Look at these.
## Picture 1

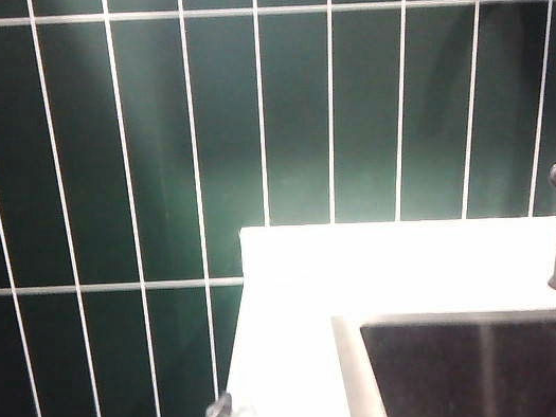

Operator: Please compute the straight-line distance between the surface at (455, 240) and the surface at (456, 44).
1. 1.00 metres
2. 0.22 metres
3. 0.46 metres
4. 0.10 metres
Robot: 2. 0.22 metres
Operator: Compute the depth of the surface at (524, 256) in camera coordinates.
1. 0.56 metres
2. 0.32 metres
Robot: 1. 0.56 metres
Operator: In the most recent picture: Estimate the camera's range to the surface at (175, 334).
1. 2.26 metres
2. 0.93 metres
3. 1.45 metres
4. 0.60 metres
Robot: 4. 0.60 metres
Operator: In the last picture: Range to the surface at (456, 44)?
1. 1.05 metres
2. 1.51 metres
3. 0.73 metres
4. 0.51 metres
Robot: 4. 0.51 metres
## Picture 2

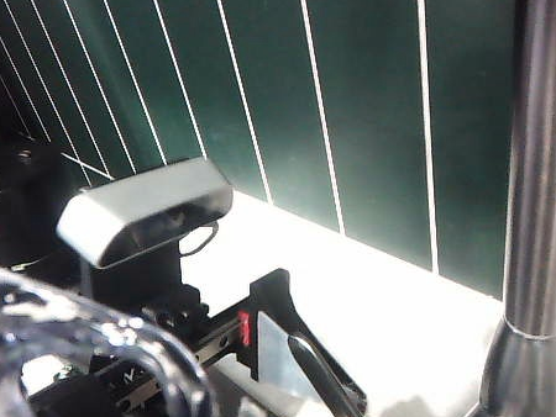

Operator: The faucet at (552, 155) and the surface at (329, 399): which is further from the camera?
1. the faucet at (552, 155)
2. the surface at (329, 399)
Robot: 2. the surface at (329, 399)
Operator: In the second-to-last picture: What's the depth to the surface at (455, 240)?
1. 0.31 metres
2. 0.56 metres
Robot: 2. 0.56 metres
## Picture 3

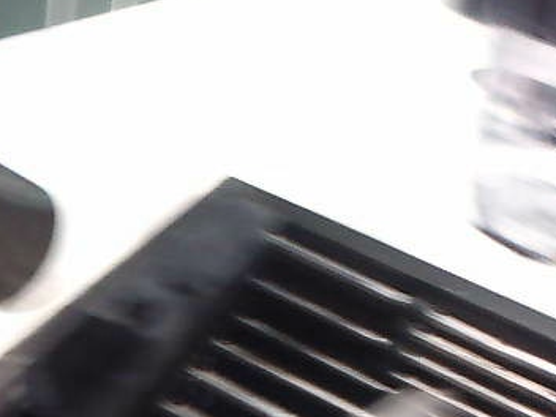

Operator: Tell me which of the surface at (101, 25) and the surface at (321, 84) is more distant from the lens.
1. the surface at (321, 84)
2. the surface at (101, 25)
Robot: 1. the surface at (321, 84)
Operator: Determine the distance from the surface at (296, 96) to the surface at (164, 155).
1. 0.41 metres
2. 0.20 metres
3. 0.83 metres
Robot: 2. 0.20 metres
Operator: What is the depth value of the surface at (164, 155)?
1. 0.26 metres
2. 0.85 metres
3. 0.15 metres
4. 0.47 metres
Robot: 4. 0.47 metres
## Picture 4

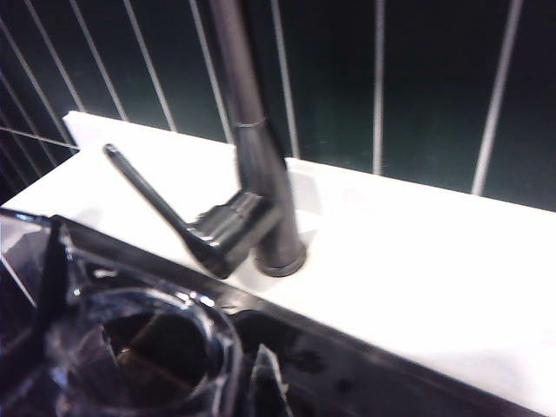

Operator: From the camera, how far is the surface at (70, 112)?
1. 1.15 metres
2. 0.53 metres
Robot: 2. 0.53 metres
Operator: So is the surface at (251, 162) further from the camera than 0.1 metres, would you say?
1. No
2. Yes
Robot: 2. Yes
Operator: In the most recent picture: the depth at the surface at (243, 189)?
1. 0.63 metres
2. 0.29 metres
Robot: 2. 0.29 metres
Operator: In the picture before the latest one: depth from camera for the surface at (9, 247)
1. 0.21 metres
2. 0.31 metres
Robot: 1. 0.21 metres
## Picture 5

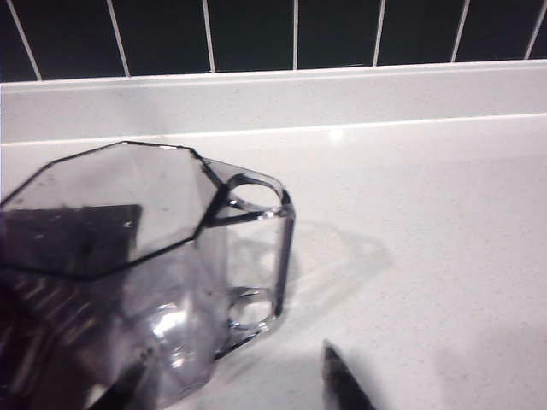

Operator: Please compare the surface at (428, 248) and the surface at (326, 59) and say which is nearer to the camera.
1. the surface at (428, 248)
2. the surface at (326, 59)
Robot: 1. the surface at (428, 248)
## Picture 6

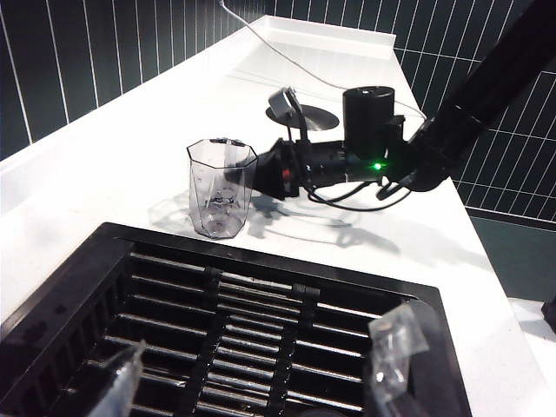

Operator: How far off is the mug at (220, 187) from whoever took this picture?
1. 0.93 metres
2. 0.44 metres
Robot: 2. 0.44 metres
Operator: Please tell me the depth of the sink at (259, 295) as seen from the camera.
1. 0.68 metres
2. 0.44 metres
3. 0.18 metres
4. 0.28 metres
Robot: 2. 0.44 metres
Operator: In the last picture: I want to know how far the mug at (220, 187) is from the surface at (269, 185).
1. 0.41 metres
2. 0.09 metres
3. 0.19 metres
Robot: 2. 0.09 metres
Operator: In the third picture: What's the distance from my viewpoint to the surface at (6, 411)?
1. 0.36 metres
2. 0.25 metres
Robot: 2. 0.25 metres
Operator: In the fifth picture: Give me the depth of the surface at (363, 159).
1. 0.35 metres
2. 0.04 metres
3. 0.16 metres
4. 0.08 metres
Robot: 1. 0.35 metres
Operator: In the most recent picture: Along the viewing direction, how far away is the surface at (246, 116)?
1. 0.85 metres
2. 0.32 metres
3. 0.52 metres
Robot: 1. 0.85 metres
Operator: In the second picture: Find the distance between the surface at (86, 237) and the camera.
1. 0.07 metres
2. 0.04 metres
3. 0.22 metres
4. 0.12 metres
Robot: 3. 0.22 metres
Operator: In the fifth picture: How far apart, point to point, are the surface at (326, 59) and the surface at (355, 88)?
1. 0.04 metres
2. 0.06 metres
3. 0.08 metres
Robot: 1. 0.04 metres
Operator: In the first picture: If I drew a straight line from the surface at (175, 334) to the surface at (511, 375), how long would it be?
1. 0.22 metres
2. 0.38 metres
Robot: 2. 0.38 metres
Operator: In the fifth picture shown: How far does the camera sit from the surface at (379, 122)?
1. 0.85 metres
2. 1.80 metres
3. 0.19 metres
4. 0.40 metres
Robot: 4. 0.40 metres
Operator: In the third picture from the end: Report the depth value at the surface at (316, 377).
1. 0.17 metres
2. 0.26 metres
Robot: 2. 0.26 metres
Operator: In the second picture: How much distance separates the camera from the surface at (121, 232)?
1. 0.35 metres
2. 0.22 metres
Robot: 2. 0.22 metres
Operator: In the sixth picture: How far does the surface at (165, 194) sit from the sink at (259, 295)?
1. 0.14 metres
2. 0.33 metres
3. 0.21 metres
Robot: 3. 0.21 metres
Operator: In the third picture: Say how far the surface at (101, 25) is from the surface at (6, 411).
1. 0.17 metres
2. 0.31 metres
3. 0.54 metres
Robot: 2. 0.31 metres
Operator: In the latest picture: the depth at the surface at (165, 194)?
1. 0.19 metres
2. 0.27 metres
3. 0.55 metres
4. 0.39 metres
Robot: 3. 0.55 metres
